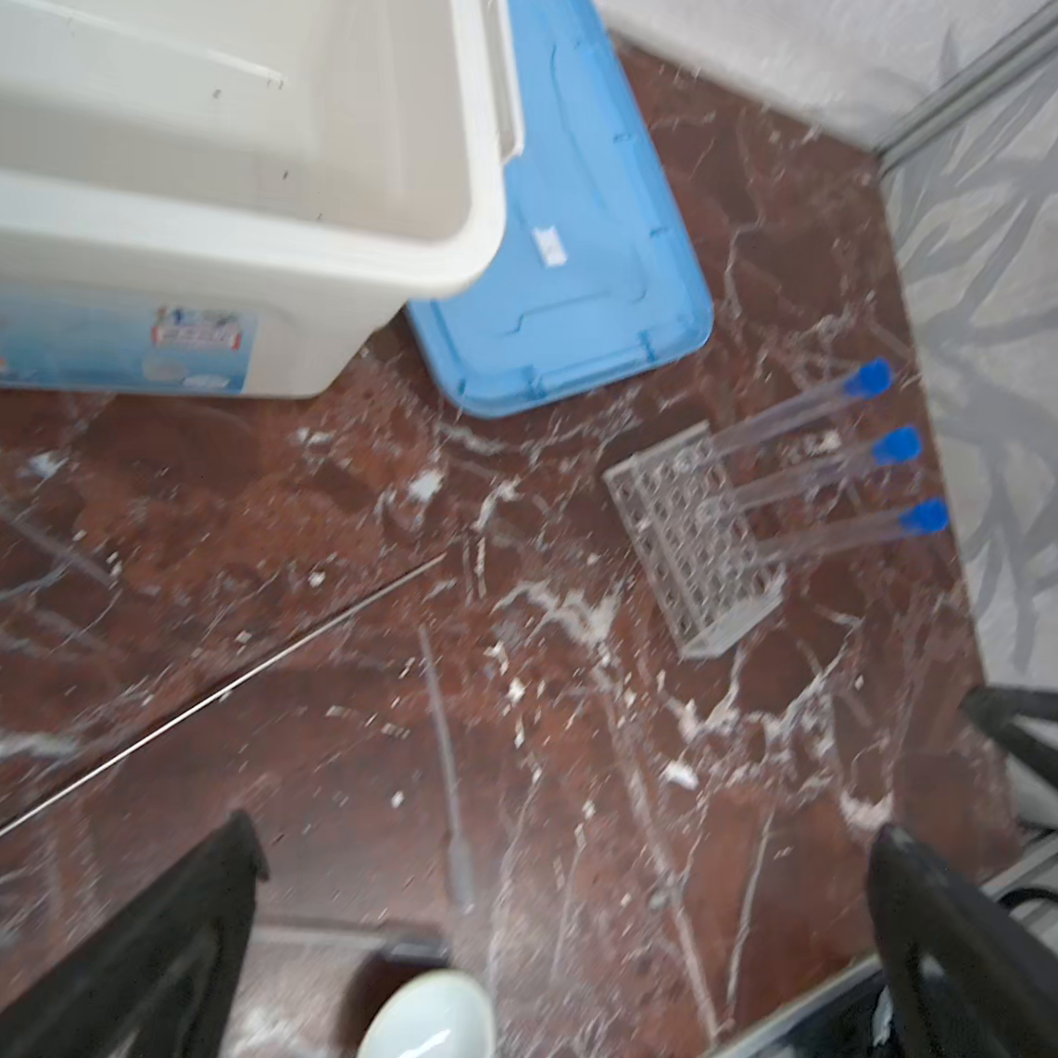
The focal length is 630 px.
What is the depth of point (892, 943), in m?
0.088
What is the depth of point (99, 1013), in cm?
6.5
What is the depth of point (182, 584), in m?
0.294
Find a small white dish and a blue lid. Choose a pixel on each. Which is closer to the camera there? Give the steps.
Small white dish: at (436, 1020), depth ≈ 30.4 cm
Blue lid: at (585, 306), depth ≈ 44.4 cm
Comparison: 30.4 < 44.4
Closer: small white dish
